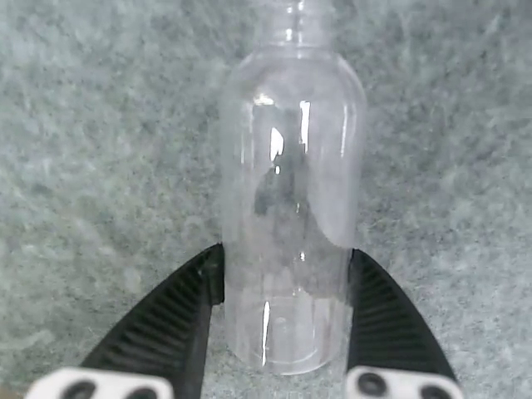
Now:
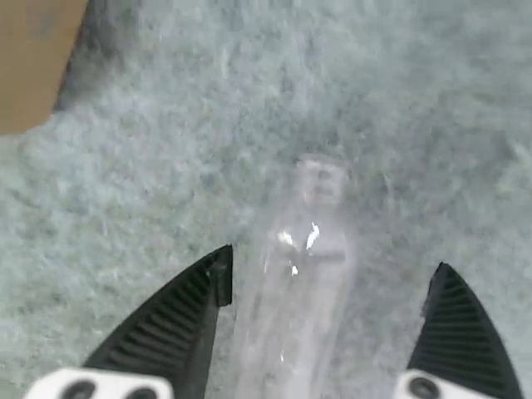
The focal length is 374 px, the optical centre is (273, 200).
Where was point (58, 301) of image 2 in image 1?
out of view
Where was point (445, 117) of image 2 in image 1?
out of view
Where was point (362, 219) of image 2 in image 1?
[370, 81]
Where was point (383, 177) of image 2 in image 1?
[399, 18]
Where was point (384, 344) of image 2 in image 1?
[398, 257]
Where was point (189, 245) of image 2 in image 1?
[146, 121]
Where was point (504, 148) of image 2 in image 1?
out of view
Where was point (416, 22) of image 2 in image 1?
out of view
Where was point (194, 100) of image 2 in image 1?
out of view
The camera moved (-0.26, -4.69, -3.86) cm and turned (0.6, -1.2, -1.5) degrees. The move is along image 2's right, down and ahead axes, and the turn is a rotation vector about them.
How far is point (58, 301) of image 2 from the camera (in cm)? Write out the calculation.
Match in image 1: out of view, so can't triangulate
Depth ≈ 17.5 cm
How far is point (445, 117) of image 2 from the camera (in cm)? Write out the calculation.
Match in image 1: out of view, so can't triangulate
Depth ≈ 15.4 cm
